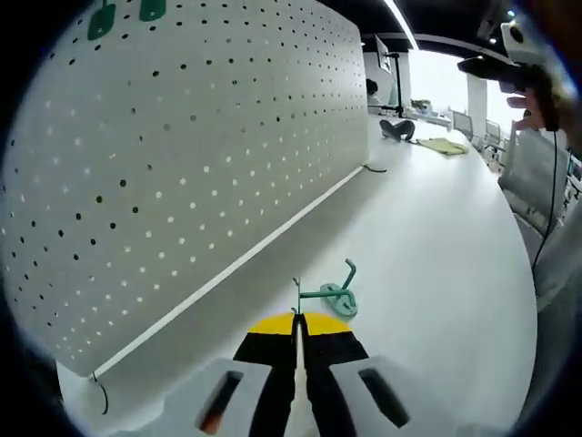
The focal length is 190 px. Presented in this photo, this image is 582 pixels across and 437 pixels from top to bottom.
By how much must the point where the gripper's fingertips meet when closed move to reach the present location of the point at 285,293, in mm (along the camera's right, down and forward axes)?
(-9, 24, 70)

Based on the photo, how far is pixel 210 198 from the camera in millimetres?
177

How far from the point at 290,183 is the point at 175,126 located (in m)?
0.170

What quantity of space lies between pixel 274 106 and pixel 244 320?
0.236 metres

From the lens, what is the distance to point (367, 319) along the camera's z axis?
15.7 cm

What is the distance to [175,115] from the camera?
0.119 m

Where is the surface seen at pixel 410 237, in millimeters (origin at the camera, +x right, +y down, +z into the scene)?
(160, 20, 234)

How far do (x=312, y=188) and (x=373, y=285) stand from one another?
0.590 feet

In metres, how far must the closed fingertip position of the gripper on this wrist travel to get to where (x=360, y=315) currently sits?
0.083

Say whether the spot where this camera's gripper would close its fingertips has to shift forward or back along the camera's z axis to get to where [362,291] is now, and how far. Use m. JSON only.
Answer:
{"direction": "forward", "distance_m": 0.059}

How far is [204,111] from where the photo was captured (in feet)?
0.452

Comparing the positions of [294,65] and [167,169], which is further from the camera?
[294,65]

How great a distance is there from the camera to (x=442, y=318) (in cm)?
13.3

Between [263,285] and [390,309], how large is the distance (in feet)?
0.455

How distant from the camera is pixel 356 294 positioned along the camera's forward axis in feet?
0.594

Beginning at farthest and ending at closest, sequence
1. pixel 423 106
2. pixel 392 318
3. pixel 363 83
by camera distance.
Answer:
pixel 423 106
pixel 363 83
pixel 392 318

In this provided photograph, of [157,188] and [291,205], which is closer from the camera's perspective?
[157,188]

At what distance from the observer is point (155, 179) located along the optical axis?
0.415ft

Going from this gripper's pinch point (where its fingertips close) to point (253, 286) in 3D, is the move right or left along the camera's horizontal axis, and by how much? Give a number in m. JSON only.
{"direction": "left", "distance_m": 0.045}

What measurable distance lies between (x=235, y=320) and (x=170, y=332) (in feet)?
0.276

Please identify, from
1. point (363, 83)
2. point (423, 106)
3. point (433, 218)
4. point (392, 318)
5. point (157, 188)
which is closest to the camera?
point (157, 188)

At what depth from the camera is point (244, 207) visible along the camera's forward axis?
0.703 feet

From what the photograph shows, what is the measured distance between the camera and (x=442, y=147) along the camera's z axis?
22.47 inches

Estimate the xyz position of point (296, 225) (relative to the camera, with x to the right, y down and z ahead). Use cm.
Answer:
(0.0, 0.3, 28.8)

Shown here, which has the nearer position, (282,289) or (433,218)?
(282,289)

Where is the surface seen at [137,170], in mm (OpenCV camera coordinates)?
(-127, -42, 111)
